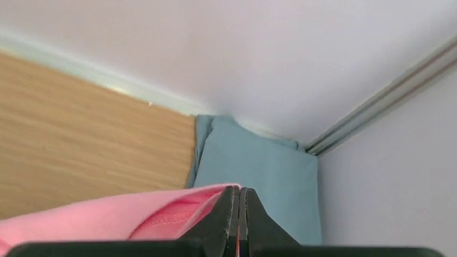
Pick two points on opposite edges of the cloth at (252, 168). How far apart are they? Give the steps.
Physical size ~ 26.3 cm
Edges: (196, 140), (318, 202)
Apparent size = sqrt((318 - 196)**2 + (202 - 140)**2) = 137 px
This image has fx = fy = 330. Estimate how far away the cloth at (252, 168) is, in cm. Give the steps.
Depth = focal length * physical size / apparent size = 330 * 26.3 / 137 = 63.4 cm
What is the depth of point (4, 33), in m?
0.53
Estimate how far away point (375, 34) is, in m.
0.47
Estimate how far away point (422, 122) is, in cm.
50.1
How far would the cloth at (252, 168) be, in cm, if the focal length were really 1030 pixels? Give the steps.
Depth = focal length * physical size / apparent size = 1030 * 26.3 / 137 = 197.7 cm
